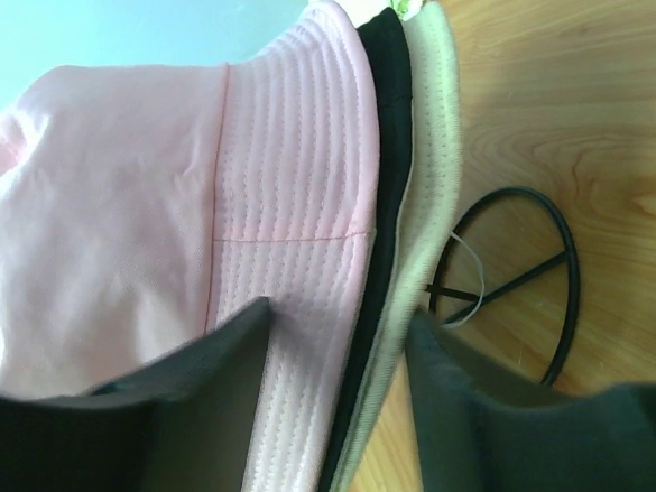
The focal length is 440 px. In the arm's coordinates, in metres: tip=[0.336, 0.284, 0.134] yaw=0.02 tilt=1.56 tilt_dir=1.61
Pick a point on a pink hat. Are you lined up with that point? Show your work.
Pink hat: at (171, 195)
Where the gripper would land, going straight down: (609, 363)
Offset right in the picture: about 0.004 m
Offset up in the picture: about 0.029 m
Picture right, in the arm's axes = (cos(yaw), sin(yaw)) = (cos(0.02), sin(0.02)) = (1.000, 0.020)
Picture up, in the arm's axes = (-sin(yaw), cos(yaw)) = (-0.020, 1.000)
Move = offset right * picture right + offset up * picture up = 0.004 * (1.000, 0.020) + 0.029 * (-0.020, 1.000) = (0.003, 0.029) m
Goal = tip + move = (0.336, 0.284) + (0.003, 0.029) = (0.339, 0.313) m
Distance to move = sqrt(0.003^2 + 0.029^2) = 0.029 m
Lined up (within 0.02 m)? 0.029 >= 0.02, so no
